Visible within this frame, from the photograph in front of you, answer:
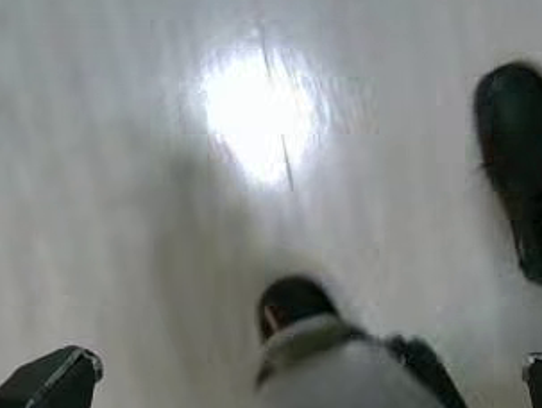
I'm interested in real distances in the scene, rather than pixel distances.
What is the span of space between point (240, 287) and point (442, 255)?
0.569ft

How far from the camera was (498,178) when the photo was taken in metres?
0.574

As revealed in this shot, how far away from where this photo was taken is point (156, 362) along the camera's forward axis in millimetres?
625

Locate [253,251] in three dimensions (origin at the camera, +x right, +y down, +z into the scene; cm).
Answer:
(-1.6, 4.0, 61.6)

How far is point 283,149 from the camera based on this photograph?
60.7 cm

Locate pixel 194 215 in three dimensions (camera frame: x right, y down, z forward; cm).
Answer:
(-6.5, 1.0, 61.6)

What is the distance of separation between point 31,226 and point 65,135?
3.26 inches

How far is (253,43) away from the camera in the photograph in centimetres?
59.9

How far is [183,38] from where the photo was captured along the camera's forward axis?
602mm

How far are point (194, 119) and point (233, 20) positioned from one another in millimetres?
84

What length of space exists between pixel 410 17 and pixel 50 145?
310 millimetres

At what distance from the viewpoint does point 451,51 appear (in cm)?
60.0

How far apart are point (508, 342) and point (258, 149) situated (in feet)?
0.884

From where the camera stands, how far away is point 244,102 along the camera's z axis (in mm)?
602

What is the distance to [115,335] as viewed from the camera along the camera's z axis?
624 millimetres

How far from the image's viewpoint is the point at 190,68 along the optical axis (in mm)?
603

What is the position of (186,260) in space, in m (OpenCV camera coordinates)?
(-0.071, 0.048, 0.615)

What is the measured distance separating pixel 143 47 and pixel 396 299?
11.61 inches
